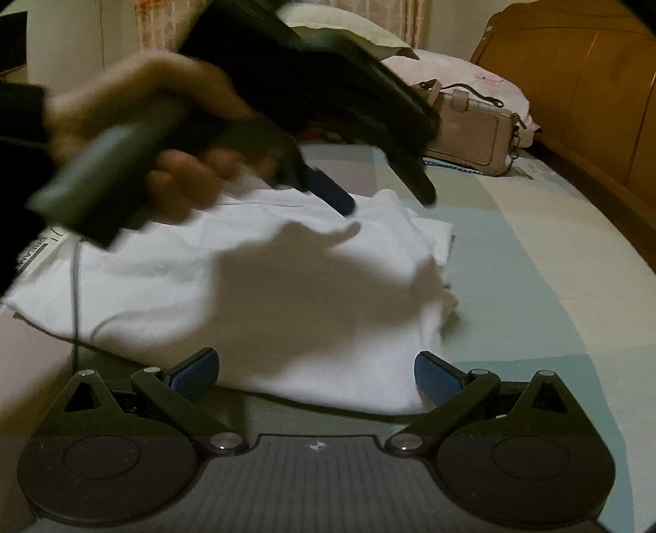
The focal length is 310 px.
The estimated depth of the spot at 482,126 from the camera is 44.5 cm.
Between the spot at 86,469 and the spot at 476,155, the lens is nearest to the spot at 86,469.
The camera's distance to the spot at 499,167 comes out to 46.2 cm.
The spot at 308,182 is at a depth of 23.0 cm.
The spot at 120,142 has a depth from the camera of 9.3 cm.
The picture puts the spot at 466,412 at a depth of 6.8 cm.
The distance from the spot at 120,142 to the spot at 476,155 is 55.8 cm.
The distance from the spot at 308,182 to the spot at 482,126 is 42.7 cm.
